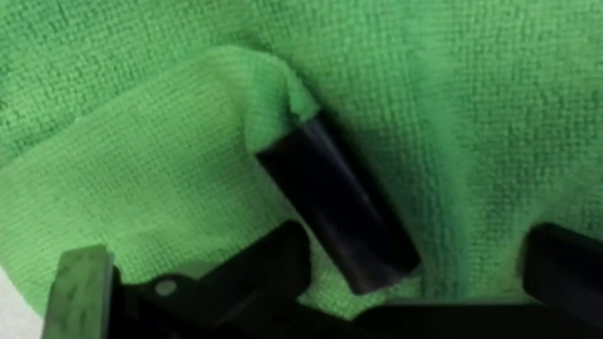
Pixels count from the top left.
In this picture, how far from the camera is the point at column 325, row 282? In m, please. 0.122
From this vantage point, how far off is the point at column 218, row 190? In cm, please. 13.7
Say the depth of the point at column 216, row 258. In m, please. 0.146
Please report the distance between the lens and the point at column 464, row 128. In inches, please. 4.7
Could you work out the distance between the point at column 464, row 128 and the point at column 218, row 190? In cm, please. 7.2
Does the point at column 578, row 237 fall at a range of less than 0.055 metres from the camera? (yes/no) no
